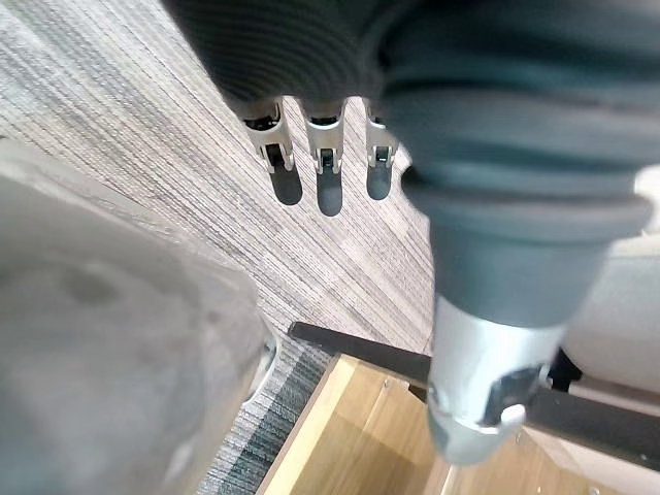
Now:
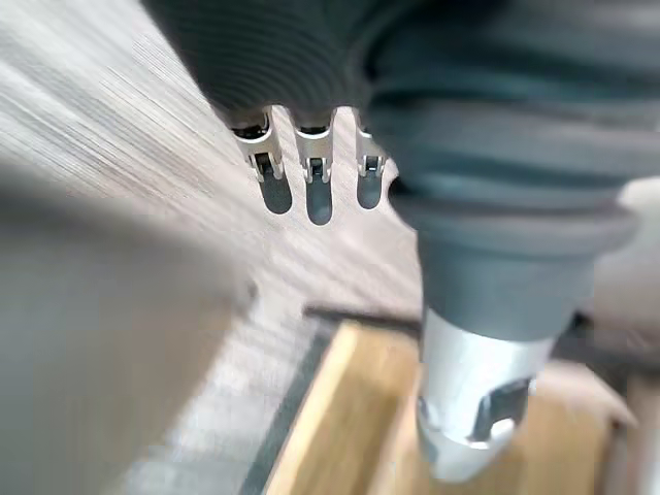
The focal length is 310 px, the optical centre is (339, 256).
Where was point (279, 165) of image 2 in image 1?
moved
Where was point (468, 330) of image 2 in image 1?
on the gripper
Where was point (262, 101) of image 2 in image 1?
on the gripper
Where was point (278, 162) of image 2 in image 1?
moved
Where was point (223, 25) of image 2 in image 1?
on the gripper
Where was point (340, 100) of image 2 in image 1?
on the gripper
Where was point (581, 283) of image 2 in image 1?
on the gripper
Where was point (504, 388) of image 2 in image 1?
on the gripper
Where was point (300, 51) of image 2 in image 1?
on the gripper
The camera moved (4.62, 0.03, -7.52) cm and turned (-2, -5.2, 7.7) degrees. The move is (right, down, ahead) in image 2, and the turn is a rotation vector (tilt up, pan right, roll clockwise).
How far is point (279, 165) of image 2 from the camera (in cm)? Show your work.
Same point in image 1: it moved, so can't triangulate
Estimated depth ≈ 15.2 cm
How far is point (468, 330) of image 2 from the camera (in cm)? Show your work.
Same point in image 1: it moves with the camera, so can't triangulate
Estimated depth ≈ 5.7 cm
